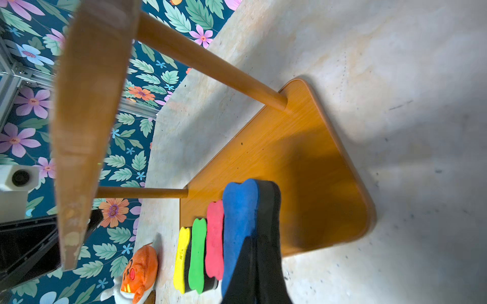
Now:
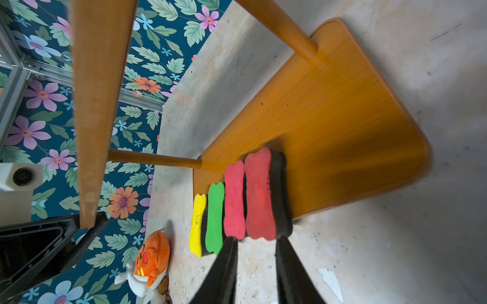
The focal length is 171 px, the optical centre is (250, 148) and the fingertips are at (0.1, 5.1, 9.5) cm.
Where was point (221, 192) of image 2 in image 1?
[203, 228]
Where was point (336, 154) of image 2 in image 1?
[302, 203]
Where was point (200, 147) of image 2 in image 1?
[189, 171]
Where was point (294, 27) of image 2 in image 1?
[263, 88]
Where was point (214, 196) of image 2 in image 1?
[198, 232]
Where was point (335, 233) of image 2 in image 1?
[306, 274]
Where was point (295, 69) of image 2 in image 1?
[270, 116]
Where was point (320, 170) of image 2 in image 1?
[289, 216]
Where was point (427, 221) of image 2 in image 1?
[379, 276]
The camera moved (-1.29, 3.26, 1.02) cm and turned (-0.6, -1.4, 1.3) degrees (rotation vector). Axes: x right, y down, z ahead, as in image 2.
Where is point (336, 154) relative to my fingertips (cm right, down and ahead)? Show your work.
Match in image 1: (302, 203)
Lens distortion: small, but non-square pixels can throw off triangulation
Depth ~ 12.6 cm
Right of the camera = (x - centre x) * depth / focal length = (336 - 250) * 12.6 / 171 = 6.3 cm
Down from the camera = (y - centre y) * depth / focal length = (154 - 148) * 12.6 / 171 = 0.4 cm
Offset = (right, down, depth) - fingertips = (6.3, 0.4, 12.6) - (0.1, 5.1, 9.5) = (6.2, -4.7, 3.1) cm
Is that point where the fingertips would close? no
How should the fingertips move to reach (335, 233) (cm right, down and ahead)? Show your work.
Match in image 1: (306, 274)
Lens distortion: small, but non-square pixels can throw off triangulation
Depth ~ 12.4 cm
Right of the camera ~ 6.2 cm
Down from the camera ~ 5.8 cm
Offset = (right, down, depth) - fingertips = (6.2, 5.8, 12.4) - (0.1, 5.1, 9.5) = (6.1, 0.7, 2.9) cm
Is that point where the fingertips would close? no
